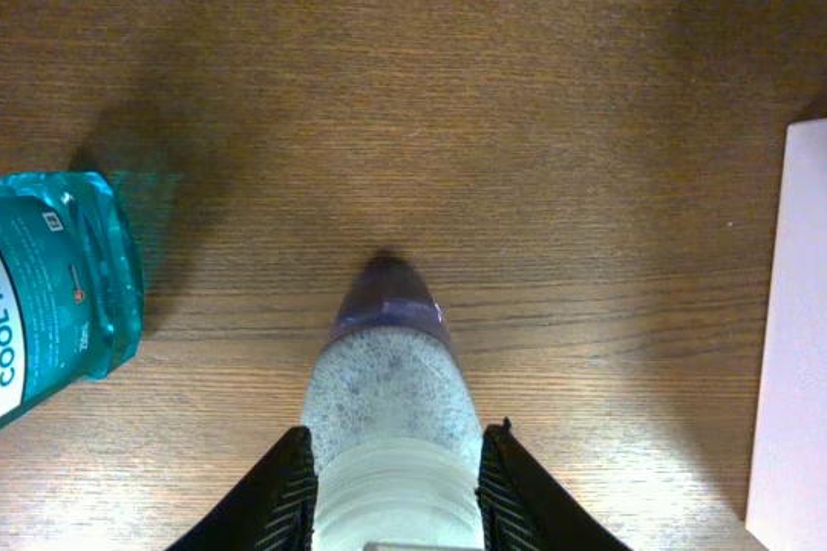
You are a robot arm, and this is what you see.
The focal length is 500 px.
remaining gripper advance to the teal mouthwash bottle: 0.06 meters
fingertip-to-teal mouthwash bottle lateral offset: 0.11 meters left
